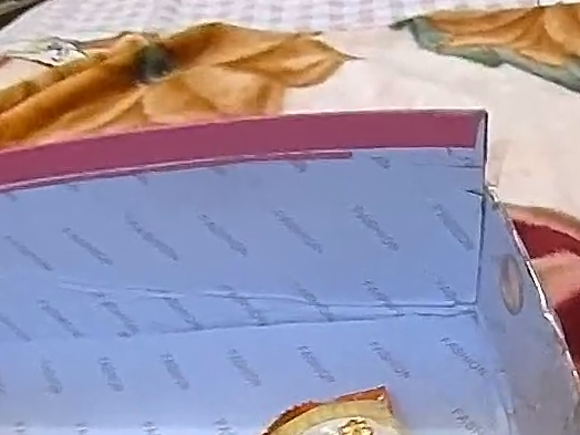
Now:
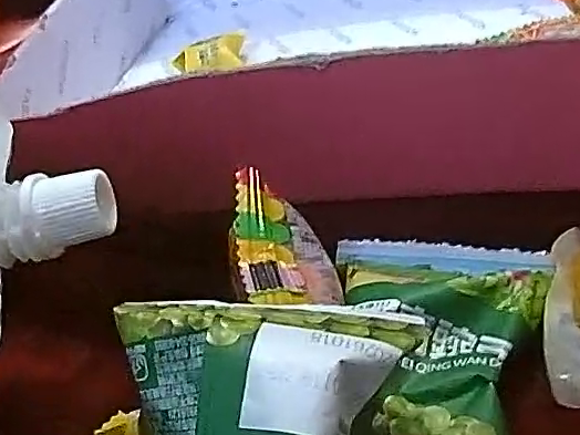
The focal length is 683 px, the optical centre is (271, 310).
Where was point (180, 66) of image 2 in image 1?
out of view
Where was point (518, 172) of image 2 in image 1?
out of view
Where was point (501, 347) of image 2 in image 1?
out of view
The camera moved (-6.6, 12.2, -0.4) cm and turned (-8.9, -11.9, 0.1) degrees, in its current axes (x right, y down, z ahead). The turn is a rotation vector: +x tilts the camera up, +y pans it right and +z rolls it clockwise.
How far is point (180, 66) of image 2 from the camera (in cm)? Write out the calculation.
In image 1: out of view, so can't triangulate
Depth ≈ 25.2 cm
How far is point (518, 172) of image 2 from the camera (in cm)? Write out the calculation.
In image 1: out of view, so can't triangulate
Depth ≈ 16.5 cm
